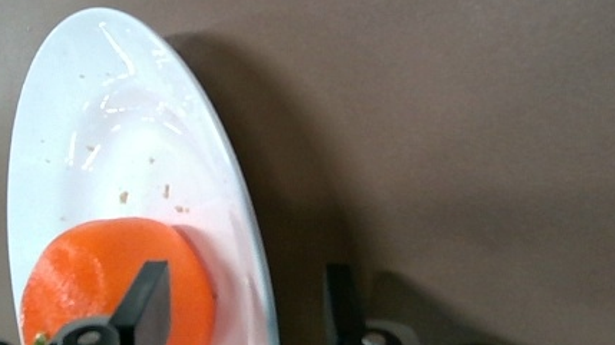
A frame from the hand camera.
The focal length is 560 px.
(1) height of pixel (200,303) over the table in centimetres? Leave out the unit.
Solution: 2.0
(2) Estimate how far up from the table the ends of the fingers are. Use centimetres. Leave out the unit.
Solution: 3.0
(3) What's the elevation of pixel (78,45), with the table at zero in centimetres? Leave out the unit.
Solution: 3.0
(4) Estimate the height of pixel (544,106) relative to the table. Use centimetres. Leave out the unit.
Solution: 0.0
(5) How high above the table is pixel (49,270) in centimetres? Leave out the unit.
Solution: 6.3
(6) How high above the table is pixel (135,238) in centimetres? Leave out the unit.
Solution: 3.6
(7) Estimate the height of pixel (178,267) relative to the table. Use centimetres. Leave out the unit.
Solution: 2.5
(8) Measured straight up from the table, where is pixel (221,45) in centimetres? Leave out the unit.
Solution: 0.0
